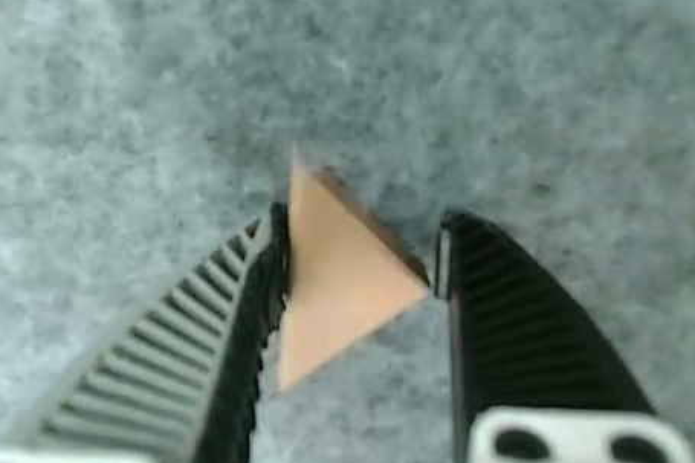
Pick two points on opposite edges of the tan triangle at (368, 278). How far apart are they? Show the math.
True size ≈ 2.4 cm
Edges: (289, 273), (426, 282)
Size in pixels = √((426 − 289)² + (282 − 273)²) = 137 px
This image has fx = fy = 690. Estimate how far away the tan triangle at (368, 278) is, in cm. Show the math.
Depth = focal length × true size ÷ size in pixels = 690 × 2.4 ÷ 137 = 12.1 cm
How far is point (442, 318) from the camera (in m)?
0.130
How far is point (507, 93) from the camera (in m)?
0.110
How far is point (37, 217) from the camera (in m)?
0.119
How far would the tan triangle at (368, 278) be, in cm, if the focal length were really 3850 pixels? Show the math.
Depth = focal length × true size ÷ size in pixels = 3850 × 2.4 ÷ 137 = 67.4 cm
